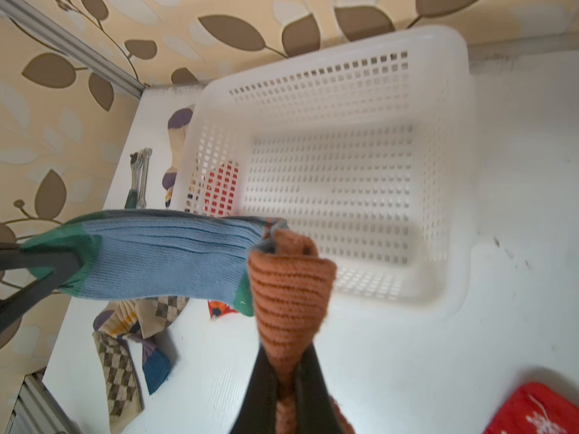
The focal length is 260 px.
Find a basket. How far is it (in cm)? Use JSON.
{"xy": [332, 139], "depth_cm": 38.2}
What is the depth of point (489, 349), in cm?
25.1
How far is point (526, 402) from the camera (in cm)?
22.7
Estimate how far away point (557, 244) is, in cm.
24.7
